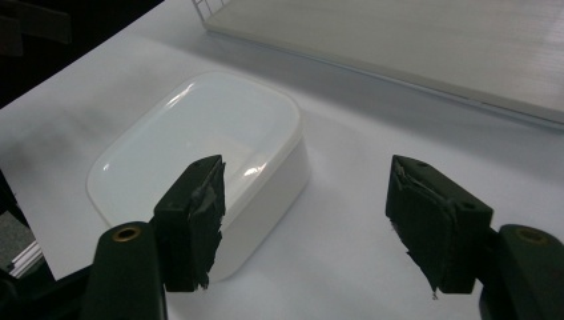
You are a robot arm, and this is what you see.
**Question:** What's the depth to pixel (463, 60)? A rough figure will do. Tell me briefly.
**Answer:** Around 23cm.

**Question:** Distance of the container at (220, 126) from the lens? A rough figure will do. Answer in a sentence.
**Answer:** The container at (220, 126) sits about 18cm away.

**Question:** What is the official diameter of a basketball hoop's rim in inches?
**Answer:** A basketball hoop's rim is 18 inches in diameter.

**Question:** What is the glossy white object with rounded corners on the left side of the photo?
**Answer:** A white container

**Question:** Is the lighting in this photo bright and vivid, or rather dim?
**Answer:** The lighting is rather dim, with a dull, greyish look.

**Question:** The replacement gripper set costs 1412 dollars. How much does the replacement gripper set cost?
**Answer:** The replacement gripper set costs 1412 dollars.

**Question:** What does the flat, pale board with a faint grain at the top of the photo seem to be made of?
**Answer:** It seems to be made of wood or a wood-look material.

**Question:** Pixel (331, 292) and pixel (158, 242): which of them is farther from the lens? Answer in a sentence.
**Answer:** Pixel (331, 292) is more distant.

